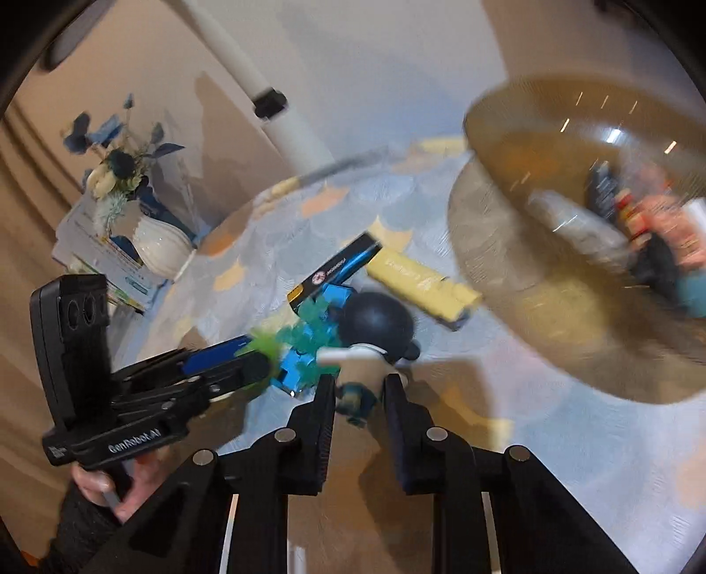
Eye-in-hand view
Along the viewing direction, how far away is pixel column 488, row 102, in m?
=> 0.138 meters
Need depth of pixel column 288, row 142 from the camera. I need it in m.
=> 0.243 meters
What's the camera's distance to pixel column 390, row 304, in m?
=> 0.130 meters
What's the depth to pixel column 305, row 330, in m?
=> 0.170 meters
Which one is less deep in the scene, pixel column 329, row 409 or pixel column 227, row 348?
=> pixel column 329, row 409
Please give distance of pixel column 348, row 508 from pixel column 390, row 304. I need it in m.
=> 0.107 meters
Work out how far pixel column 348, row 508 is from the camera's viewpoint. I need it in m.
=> 0.112 meters
